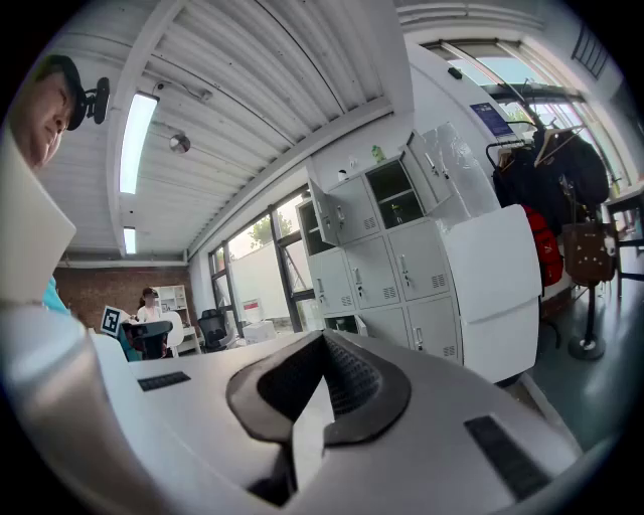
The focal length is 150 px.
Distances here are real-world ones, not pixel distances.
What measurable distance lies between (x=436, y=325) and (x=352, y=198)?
3.164 ft

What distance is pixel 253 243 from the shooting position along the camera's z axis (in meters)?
2.684

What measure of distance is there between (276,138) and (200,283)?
3755mm

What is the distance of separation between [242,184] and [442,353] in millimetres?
2990

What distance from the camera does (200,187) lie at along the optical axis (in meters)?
1.791

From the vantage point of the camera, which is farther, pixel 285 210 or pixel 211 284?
pixel 211 284

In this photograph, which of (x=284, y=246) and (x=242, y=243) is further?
(x=242, y=243)

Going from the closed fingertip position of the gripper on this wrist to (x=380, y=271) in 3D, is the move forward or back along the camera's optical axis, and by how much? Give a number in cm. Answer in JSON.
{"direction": "forward", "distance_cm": 79.7}

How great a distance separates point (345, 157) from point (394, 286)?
143.6 cm

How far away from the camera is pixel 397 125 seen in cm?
121.5

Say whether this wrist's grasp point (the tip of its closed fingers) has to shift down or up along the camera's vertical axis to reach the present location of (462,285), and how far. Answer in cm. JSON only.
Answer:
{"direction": "down", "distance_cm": 10.6}

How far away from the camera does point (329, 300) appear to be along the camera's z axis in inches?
42.11

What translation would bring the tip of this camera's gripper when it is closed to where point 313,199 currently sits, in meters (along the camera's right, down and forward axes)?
(-0.055, -0.383, 0.753)

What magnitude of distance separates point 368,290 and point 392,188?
2.543ft

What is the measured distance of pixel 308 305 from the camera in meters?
2.146

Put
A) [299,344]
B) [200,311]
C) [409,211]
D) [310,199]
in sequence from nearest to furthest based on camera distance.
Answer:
1. [299,344]
2. [409,211]
3. [310,199]
4. [200,311]

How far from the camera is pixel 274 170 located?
1833 mm

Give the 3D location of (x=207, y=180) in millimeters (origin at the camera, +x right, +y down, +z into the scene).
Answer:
(-1668, -1082, 1734)

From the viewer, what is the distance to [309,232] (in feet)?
3.923

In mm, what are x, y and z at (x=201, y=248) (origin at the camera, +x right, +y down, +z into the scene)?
(-3083, -174, 3225)

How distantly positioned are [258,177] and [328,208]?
1595mm

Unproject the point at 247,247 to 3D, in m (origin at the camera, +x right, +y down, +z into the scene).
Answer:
(-1.507, -0.155, 2.783)

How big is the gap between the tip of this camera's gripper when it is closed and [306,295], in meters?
2.037

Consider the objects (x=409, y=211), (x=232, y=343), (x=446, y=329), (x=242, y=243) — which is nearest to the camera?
(x=446, y=329)

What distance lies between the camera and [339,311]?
1.031 m

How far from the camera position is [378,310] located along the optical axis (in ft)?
2.959

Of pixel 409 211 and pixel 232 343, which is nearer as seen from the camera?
pixel 409 211
